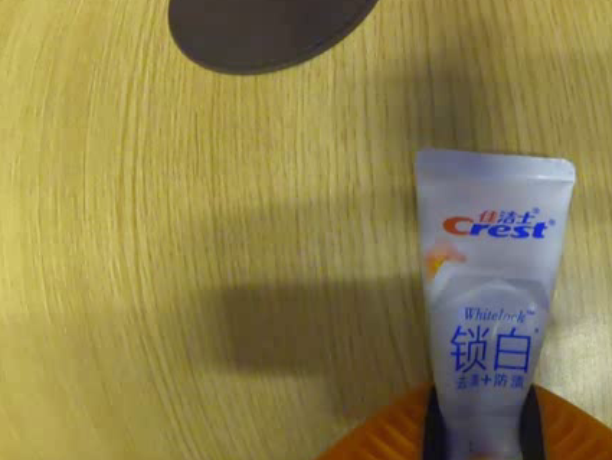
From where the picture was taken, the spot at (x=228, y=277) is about 18.7 cm away.
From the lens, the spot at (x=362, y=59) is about 17.4 cm away.
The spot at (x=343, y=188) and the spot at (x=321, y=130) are 2.7 cm apart.
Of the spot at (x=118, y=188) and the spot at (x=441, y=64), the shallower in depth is the spot at (x=441, y=64).
